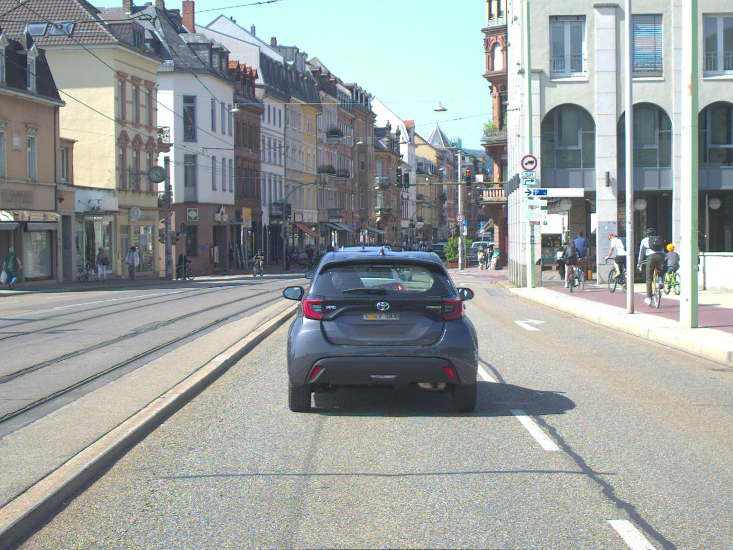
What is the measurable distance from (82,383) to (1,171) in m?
48.2

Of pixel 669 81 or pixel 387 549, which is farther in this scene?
pixel 669 81

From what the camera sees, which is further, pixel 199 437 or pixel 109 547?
pixel 199 437

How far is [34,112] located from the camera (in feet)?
221

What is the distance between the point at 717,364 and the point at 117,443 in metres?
11.7

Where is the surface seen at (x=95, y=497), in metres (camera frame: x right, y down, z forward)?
(-1.65, 1.34, 9.57)

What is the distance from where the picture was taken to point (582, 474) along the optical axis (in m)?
10.6

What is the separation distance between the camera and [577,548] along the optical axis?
26.3ft

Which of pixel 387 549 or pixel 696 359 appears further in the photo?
pixel 696 359

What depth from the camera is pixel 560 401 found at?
15.8 meters

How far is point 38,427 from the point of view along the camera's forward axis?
12.8 m

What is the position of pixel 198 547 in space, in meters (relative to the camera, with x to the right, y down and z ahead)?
(-0.85, 1.38, 7.98)

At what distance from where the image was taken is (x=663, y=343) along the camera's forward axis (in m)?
25.6

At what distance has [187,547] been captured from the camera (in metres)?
8.06

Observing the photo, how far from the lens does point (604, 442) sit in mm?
12536

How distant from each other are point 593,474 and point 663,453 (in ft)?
4.56

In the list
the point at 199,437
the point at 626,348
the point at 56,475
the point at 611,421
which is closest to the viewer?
the point at 56,475

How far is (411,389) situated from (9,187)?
171 ft

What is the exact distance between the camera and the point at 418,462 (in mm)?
11215

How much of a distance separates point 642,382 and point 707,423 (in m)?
4.41

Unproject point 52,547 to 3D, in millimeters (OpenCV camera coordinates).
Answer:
(-1610, 1393, 8080)

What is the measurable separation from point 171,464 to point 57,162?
60721 millimetres

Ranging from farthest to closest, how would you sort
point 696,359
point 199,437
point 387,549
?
point 696,359 → point 199,437 → point 387,549
